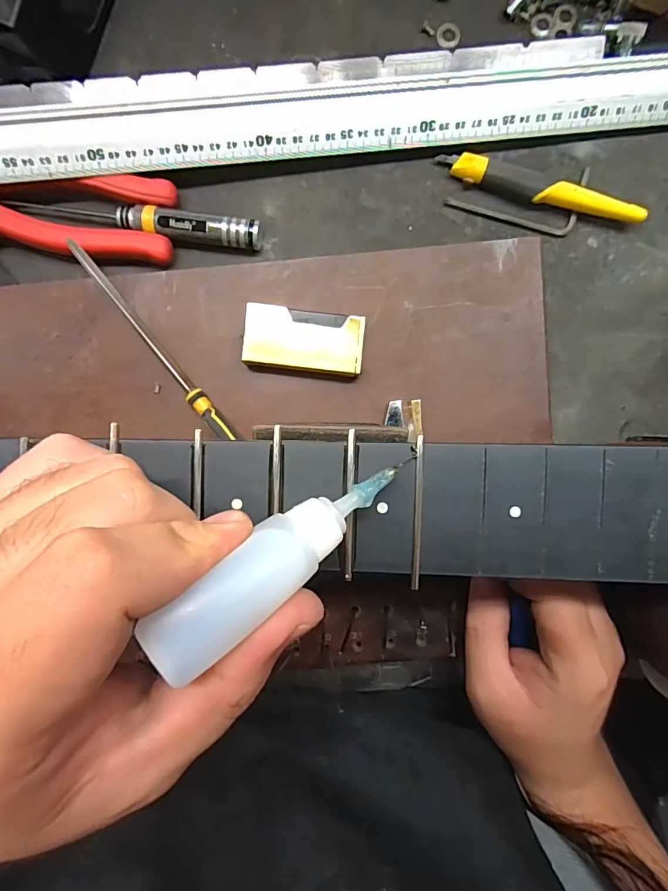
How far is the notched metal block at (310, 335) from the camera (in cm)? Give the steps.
Opposite edges: (243, 333), (363, 347)
Physical size across the line of sight ≈ 7.1 cm
Size in the image = sqrt((363 - 243)^2 + (347 - 333)^2) = 121 px
Focal length ≈ 440 px
Depth = focal length * physical size / size in the image = 440 * 7.1 / 121 = 25.8 cm
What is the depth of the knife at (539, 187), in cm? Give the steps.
Opposite edges: (436, 159), (642, 222)
Physical size across the line of sight ≈ 13.6 cm
Size in the image = sqrt((642 - 436)^2 + (222 - 159)^2) = 215 px
Depth = focal length * physical size / size in the image = 440 * 13.6 / 215 = 27.8 cm
